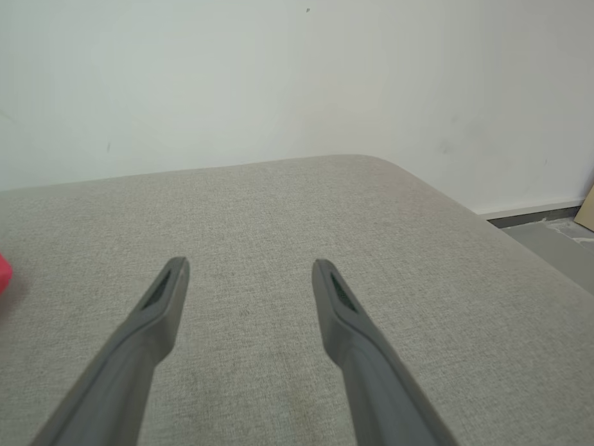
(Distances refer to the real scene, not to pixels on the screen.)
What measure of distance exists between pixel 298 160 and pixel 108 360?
0.413 m

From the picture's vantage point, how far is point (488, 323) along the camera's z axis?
0.225 metres

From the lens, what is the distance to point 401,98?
2.171 ft

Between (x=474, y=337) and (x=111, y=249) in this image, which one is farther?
(x=111, y=249)

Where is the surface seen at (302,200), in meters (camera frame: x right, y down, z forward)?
(0.005, -0.024, 0.341)

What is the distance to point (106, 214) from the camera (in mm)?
288

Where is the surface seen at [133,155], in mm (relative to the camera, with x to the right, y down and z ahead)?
(-297, -123, 544)

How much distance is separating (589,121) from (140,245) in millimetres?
1103

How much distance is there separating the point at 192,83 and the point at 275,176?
260 millimetres

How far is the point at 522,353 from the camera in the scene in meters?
0.208

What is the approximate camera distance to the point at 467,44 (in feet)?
2.130

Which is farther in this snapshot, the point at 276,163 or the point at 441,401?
the point at 276,163

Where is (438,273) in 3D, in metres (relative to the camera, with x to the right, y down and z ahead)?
(0.108, 0.039, 0.263)

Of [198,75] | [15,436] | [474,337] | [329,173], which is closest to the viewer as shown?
[15,436]

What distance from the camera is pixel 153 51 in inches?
18.65

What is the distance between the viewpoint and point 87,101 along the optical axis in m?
0.476

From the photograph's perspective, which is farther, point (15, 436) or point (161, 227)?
point (161, 227)

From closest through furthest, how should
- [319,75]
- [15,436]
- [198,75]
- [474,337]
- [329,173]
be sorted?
[15,436]
[474,337]
[329,173]
[198,75]
[319,75]

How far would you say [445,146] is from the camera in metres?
0.765

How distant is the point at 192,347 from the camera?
183mm

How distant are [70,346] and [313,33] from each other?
566 mm

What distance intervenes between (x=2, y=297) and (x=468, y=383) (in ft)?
0.992

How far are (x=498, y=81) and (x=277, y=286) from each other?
2.439 ft
